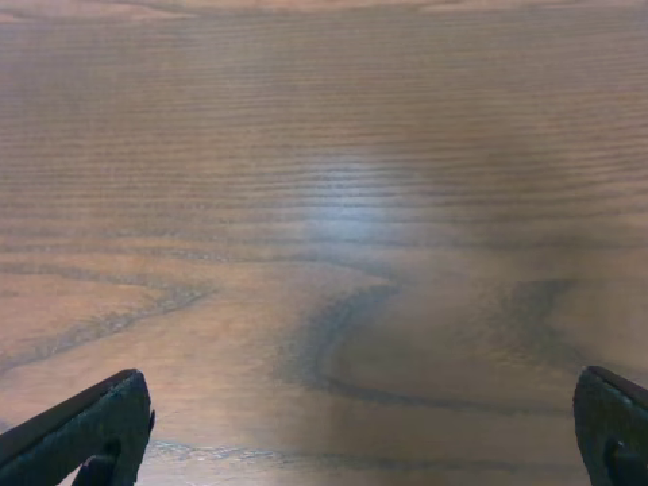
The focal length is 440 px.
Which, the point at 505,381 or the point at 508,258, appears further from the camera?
the point at 508,258

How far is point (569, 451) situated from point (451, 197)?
4.66 inches

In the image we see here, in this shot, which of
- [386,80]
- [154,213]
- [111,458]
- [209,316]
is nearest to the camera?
[111,458]

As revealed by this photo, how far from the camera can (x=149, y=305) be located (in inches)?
7.82

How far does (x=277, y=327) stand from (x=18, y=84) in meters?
0.212

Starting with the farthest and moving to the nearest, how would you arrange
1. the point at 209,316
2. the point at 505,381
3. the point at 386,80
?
the point at 386,80 → the point at 209,316 → the point at 505,381

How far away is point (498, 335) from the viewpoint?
0.595 feet

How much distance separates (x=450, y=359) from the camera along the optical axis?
0.179 meters

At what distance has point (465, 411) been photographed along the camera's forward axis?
170 mm

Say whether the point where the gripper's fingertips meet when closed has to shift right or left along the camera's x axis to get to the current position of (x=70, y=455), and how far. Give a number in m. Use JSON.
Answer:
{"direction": "left", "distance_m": 0.049}

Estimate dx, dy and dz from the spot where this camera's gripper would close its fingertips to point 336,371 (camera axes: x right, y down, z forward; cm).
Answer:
(-0.1, 1.9, 8.6)

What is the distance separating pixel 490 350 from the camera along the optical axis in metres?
0.179

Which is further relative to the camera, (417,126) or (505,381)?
(417,126)

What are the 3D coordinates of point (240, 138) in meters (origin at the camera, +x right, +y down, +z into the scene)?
(-0.043, -0.055, 0.235)

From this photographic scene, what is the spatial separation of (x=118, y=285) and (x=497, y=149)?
196 mm

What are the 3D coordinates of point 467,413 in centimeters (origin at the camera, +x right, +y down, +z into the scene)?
(5.7, 6.8, 17.0)

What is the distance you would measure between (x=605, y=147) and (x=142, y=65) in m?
0.262

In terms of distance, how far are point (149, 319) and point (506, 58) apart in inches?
9.30

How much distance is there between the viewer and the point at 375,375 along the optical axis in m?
0.178

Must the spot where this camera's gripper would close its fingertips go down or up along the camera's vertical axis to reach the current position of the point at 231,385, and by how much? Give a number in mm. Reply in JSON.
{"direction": "down", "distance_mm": 24}

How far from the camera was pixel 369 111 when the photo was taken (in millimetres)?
237

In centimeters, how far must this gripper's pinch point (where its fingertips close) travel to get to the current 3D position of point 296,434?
8.8

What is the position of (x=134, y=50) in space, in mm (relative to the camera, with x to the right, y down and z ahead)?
(-112, -115, 267)

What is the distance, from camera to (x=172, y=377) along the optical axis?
0.185 metres

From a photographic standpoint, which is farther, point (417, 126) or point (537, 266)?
point (417, 126)

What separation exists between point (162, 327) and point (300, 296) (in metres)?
0.060

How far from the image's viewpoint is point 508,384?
173 mm
